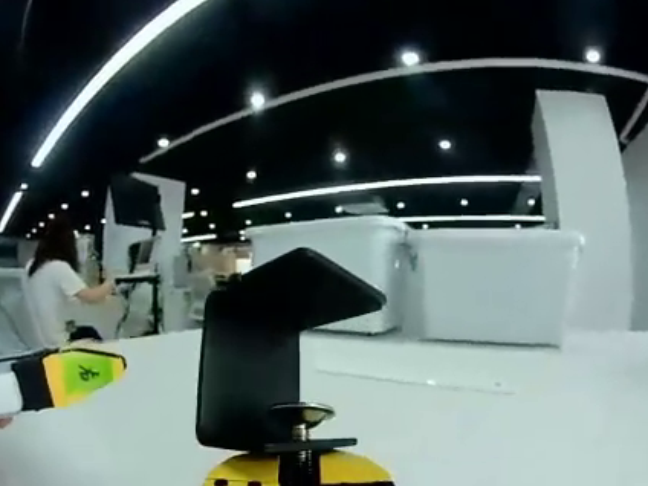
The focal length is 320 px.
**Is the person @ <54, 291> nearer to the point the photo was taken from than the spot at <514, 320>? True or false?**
false

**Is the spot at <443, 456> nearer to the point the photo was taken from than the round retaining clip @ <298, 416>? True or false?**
false

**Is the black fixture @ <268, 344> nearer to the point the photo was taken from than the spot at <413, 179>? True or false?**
true

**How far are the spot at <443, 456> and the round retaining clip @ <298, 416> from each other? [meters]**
Around 0.178m.

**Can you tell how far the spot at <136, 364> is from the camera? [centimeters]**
Roughly 41.5cm.

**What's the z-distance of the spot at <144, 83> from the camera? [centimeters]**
About 273.6cm.

